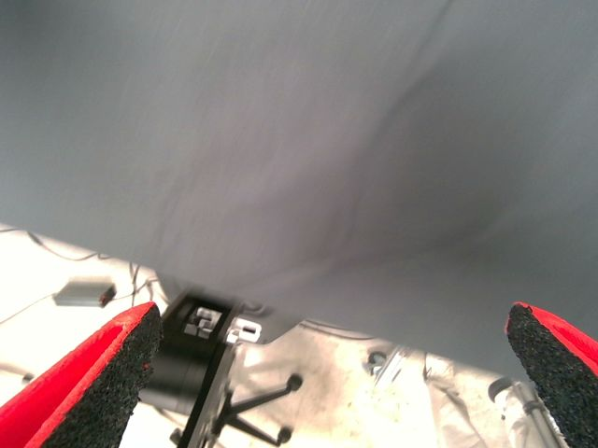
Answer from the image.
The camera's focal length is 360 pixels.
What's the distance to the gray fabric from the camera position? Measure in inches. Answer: 7.9
